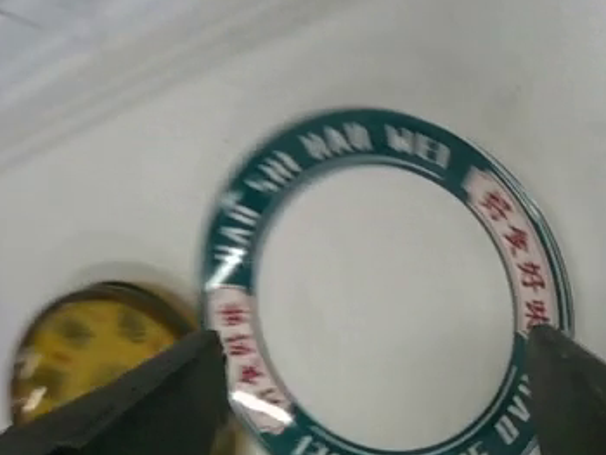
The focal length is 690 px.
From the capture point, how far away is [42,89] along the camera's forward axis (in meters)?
0.43

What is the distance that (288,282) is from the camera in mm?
344

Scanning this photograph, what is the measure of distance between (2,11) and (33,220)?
0.13 m

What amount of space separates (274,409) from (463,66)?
18.9cm

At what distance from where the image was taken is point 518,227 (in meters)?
0.27

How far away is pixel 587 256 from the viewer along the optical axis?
0.886 ft

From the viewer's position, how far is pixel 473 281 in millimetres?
290

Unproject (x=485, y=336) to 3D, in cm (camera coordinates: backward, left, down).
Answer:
(-28.9, -7.9, 4.7)

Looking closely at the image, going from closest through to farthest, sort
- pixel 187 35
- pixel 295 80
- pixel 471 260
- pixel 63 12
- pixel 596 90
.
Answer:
pixel 596 90 < pixel 471 260 < pixel 295 80 < pixel 187 35 < pixel 63 12

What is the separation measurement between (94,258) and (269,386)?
14.6 centimetres

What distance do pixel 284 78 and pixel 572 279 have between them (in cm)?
16.7

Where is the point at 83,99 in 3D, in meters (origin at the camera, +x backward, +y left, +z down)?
(-0.417, 0.124, -0.074)

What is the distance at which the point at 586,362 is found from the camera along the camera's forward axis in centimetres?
11.1

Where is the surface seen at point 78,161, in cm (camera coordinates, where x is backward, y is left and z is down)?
(-42.5, 13.0, -3.8)

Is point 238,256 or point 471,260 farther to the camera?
point 238,256

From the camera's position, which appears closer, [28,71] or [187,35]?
[187,35]

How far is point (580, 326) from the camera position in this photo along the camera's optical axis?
0.899ft

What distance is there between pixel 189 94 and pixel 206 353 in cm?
26.0

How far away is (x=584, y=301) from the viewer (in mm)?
273

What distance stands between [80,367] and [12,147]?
14.5 centimetres

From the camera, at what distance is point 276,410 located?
34.6 centimetres

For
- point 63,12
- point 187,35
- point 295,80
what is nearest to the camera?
point 295,80

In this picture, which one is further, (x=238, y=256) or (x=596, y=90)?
(x=238, y=256)
